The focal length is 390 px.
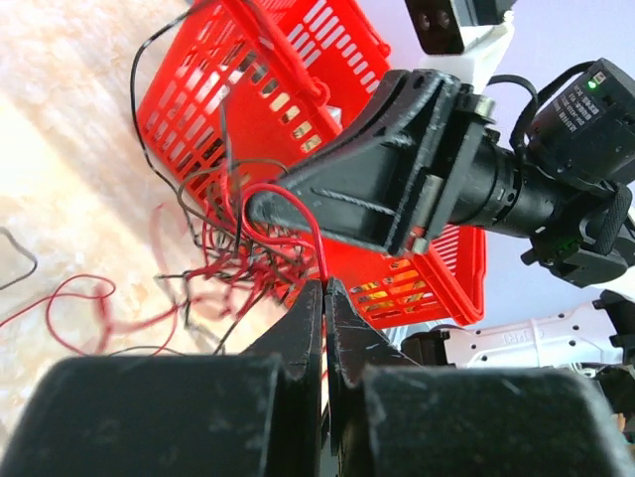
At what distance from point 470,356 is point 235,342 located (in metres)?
0.299

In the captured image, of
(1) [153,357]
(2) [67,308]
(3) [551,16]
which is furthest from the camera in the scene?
(3) [551,16]

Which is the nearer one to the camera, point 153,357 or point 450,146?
point 153,357

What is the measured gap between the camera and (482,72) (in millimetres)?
214

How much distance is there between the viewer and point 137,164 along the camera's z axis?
0.462 metres

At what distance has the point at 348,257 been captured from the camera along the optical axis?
1.461 feet

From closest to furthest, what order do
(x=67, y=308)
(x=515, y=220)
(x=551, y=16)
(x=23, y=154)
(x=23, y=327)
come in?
(x=515, y=220) < (x=23, y=327) < (x=67, y=308) < (x=23, y=154) < (x=551, y=16)

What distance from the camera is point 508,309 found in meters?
0.795

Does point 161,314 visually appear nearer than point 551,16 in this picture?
Yes

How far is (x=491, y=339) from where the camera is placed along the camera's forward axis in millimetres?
497

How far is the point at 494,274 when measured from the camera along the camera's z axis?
77.2 cm

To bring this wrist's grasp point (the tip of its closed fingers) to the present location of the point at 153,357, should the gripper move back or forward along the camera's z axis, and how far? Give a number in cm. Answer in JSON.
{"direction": "back", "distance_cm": 11.5}

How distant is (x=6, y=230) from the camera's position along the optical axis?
0.334 m

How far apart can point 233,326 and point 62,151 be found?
0.265 m

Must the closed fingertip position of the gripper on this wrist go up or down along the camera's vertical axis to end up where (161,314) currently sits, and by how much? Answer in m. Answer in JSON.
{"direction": "down", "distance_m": 0.061}

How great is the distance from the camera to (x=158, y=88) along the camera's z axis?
42.0 cm

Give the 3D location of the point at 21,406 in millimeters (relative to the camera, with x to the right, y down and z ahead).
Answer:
(-231, 128, 294)

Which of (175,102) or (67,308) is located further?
(175,102)

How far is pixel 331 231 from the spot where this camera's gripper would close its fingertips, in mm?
72

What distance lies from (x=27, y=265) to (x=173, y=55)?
241mm

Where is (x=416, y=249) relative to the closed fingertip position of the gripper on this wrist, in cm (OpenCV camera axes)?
(5.1, -1.3, 6.8)

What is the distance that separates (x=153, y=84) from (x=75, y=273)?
0.704ft

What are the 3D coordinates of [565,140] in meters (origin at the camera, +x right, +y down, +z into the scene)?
(0.141, -0.057, 0.223)

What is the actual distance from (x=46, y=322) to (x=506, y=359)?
49.3 centimetres

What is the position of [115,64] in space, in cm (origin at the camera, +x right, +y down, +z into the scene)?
(-27.0, -22.8, 49.9)

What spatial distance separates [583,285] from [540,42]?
0.471 meters

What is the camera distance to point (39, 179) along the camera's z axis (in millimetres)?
370
